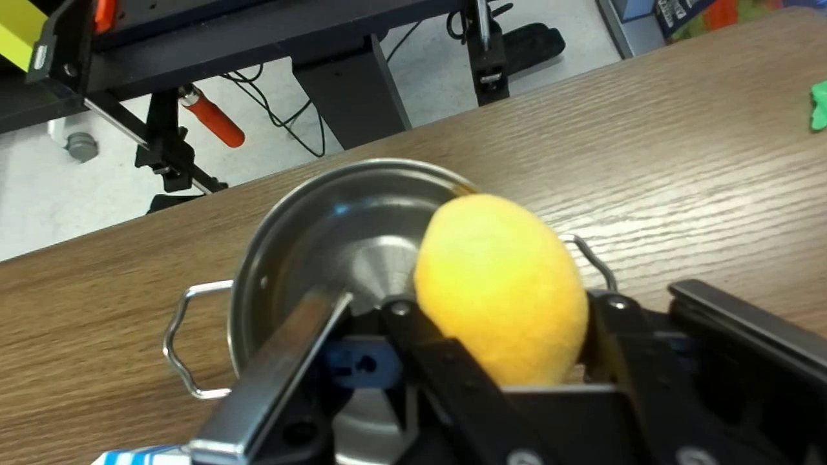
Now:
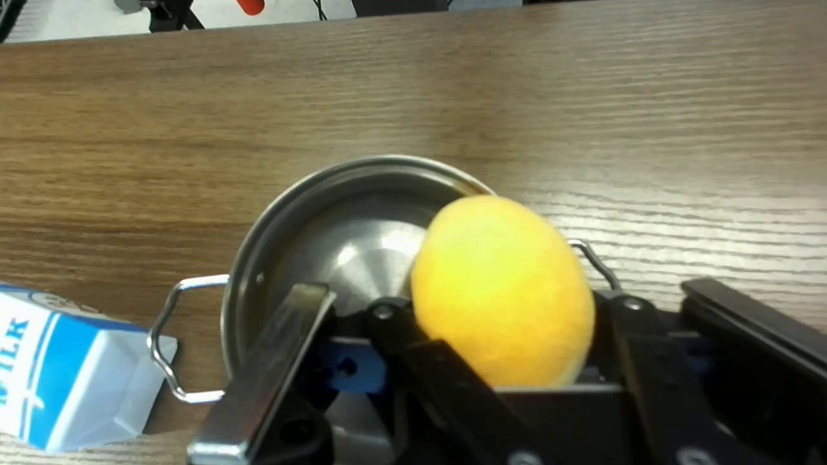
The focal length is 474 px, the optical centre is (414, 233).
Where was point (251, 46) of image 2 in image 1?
[278, 194]
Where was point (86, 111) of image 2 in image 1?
[154, 284]
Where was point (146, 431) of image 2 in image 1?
out of view
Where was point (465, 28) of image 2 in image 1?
[447, 136]
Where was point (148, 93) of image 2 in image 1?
[204, 254]
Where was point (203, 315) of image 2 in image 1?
hidden
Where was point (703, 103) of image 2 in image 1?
[644, 149]
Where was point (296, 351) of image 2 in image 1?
on the gripper
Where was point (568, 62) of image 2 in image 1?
[535, 143]
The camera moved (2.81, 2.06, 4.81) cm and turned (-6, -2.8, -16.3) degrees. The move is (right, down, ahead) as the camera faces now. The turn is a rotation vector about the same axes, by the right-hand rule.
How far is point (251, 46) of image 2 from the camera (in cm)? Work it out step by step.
In image 1: (278, 194)
Lens distortion: small
Corrected for the turn = (278, 194) rotated by (6, 2.8, 16.3) degrees = (324, 111)
Shift in x = 324 - 251 = 73 px
Pixels from centre = 324 - 414 = -90 px
Depth = (focal length · move right - pixels from centre · move ahead) / shift = (474 · 2.81 - (-90) · 4.81) / 73 = (1331.94 - (-432.9)) / 73 = 1764.84 / 73 = 24.2 cm
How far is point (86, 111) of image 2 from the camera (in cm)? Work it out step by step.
In image 1: (154, 284)
Lens distortion: small
Corrected for the turn = (154, 284) rotated by (6, 2.8, 16.3) degrees = (186, 164)
Shift in x = 186 - 86 = 100 px
Pixels from centre = 186 - 414 = -228 px
Depth = (focal length · move right - pixels from centre · move ahead) / shift = (474 · 2.81 - (-228) · 4.81) / 100 = (1331.94 - (-1096.68)) / 100 = 2428.62 / 100 = 24.3 cm
